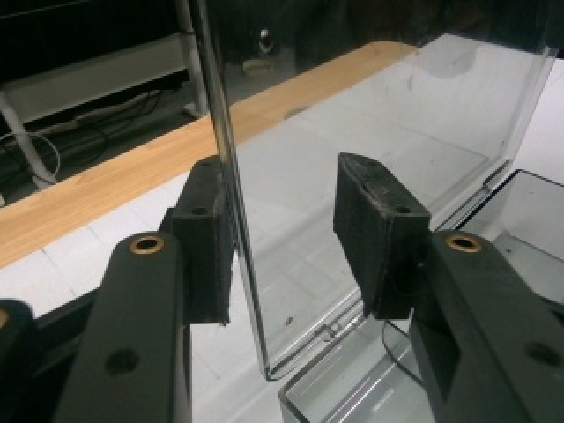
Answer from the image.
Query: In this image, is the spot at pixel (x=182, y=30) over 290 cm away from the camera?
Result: Nope.
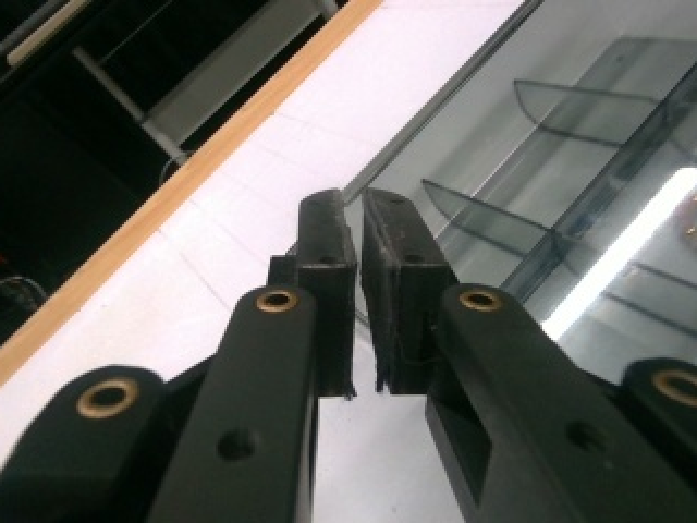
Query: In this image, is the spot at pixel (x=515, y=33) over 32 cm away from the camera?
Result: Nope.
